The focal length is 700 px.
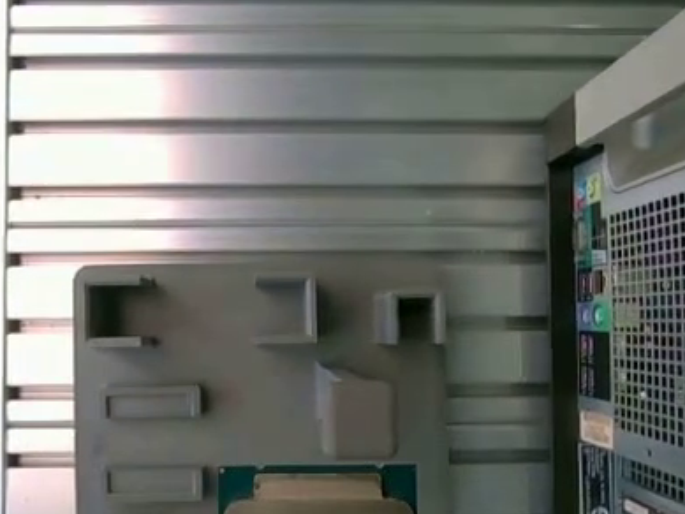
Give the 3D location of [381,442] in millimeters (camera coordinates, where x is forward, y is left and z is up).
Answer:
(269, -15, -72)

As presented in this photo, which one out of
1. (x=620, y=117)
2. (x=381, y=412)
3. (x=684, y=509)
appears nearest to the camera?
(x=381, y=412)

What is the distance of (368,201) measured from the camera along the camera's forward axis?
1.403 feet

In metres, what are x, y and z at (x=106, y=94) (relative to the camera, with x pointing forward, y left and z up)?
(0.417, 0.143, 0.098)

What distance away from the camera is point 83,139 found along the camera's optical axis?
0.413m

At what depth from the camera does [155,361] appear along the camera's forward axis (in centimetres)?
39.8

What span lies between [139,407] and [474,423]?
0.648 feet

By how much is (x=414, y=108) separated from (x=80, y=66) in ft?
0.672

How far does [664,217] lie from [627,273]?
4.3 cm

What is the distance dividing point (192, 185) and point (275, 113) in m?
0.066

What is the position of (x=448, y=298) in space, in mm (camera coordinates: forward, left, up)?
(427, -63, -25)

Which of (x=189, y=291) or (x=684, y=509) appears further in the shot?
(x=189, y=291)

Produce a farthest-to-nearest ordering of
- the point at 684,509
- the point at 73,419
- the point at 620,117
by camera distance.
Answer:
the point at 73,419, the point at 620,117, the point at 684,509

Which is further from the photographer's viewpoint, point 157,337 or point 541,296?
point 541,296

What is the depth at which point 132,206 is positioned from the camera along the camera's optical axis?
1.352ft

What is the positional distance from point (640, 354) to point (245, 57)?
10.83 inches

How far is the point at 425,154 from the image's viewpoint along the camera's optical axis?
434 millimetres

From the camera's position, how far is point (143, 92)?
0.419m

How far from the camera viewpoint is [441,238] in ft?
1.410

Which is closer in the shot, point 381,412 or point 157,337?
point 381,412

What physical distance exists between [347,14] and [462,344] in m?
0.212

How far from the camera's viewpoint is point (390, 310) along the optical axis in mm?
377

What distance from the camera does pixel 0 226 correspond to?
1.319 feet
